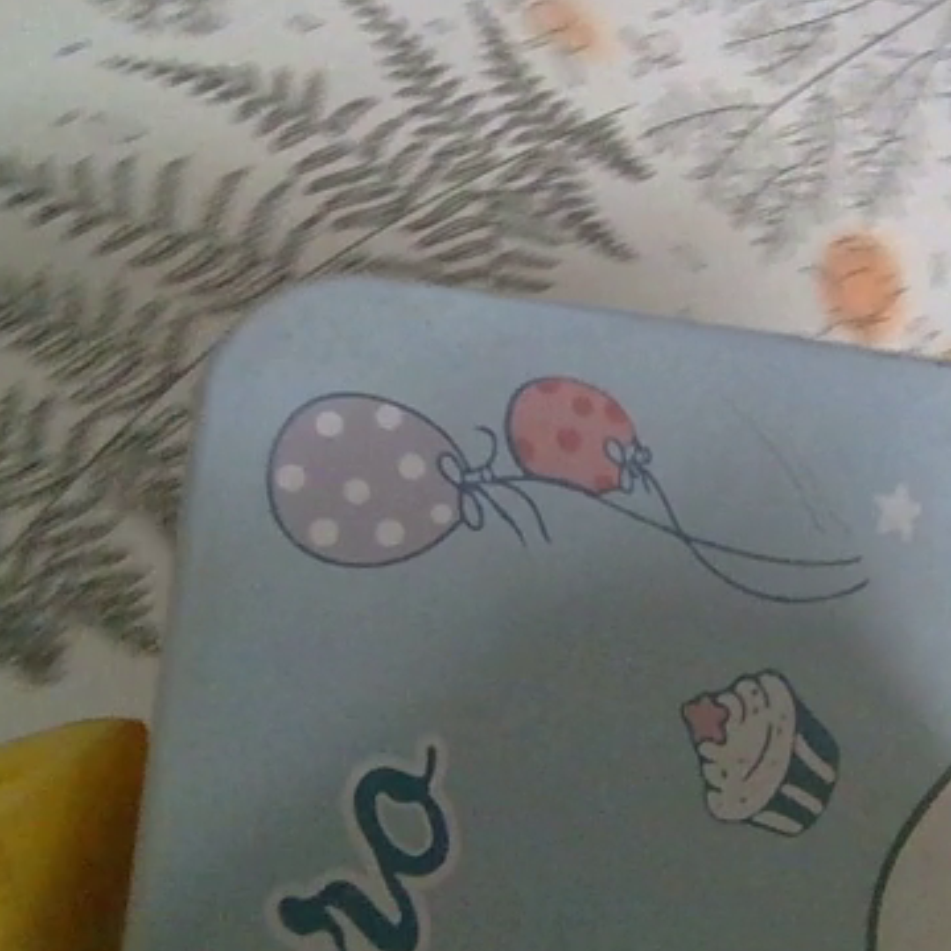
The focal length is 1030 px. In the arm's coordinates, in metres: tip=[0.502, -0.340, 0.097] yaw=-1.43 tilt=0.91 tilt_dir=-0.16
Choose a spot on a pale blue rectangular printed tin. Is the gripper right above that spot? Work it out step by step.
Pale blue rectangular printed tin: at (627, 593)
Spot straight below the gripper: (628, 761)
Offset right in the picture ~ -0.002 m
Offset up in the picture ~ 0.014 m
Picture right, in the arm's axes = (cos(yaw), sin(yaw)) = (cos(-1.43), sin(-1.43)) = (0.140, -0.990)
Picture up, in the arm's axes = (-sin(yaw), cos(yaw)) = (0.990, 0.140)
Move = offset right * picture right + offset up * picture up = -0.002 * (0.140, -0.990) + 0.014 * (0.990, 0.140) = (0.014, 0.004) m
New position = tip + move = (0.502, -0.340) + (0.014, 0.004) = (0.516, -0.336) m
Length of the move = sqrt(0.014**2 + 0.004**2) = 0.015 m
Lined up (within 0.02 m)? 0.015 < 0.02, so yes
